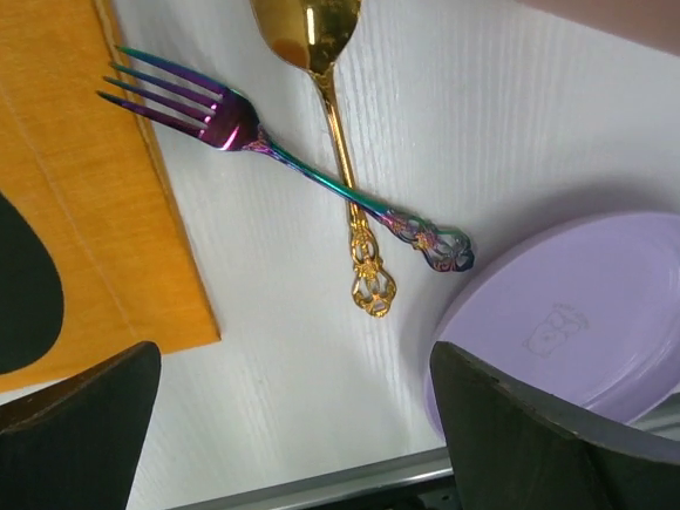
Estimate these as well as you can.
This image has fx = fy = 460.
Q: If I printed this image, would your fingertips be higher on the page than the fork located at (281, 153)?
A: No.
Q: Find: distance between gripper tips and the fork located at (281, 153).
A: 10.3 cm away.
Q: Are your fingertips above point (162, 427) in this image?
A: Yes.
